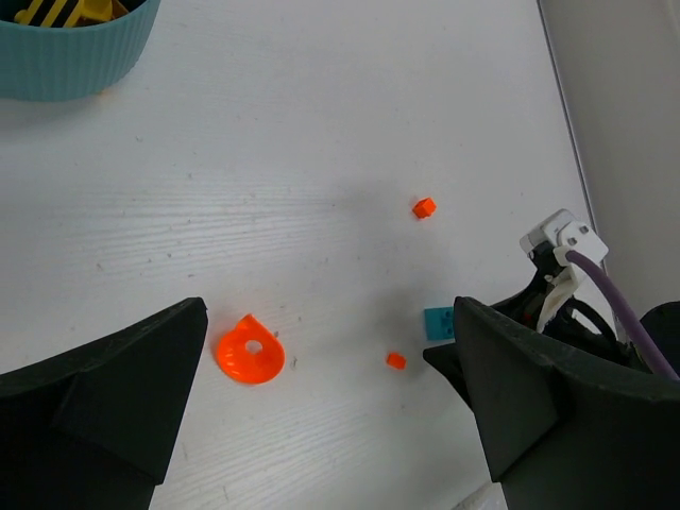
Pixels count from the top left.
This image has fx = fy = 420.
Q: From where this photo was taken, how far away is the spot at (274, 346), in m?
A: 0.292 meters
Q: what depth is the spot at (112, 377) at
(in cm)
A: 9.1 centimeters
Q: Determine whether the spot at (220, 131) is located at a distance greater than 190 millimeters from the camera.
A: yes
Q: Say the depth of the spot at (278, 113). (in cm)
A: 36.0 centimeters
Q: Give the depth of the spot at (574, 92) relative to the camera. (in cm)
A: 73.2 centimeters
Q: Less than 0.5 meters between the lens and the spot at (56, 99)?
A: yes
